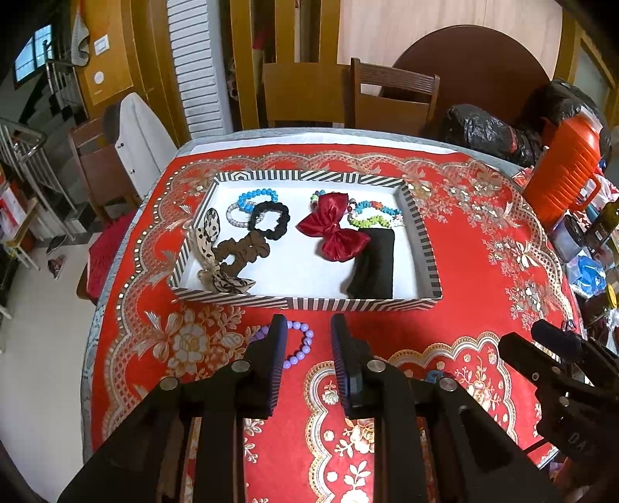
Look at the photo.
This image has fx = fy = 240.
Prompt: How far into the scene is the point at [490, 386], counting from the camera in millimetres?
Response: 212 millimetres

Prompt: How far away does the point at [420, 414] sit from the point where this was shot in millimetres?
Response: 65 millimetres

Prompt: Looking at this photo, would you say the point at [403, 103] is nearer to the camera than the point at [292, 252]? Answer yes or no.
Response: No

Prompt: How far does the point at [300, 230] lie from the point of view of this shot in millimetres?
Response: 343 millimetres

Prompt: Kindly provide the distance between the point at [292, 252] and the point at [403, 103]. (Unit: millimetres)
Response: 867 millimetres

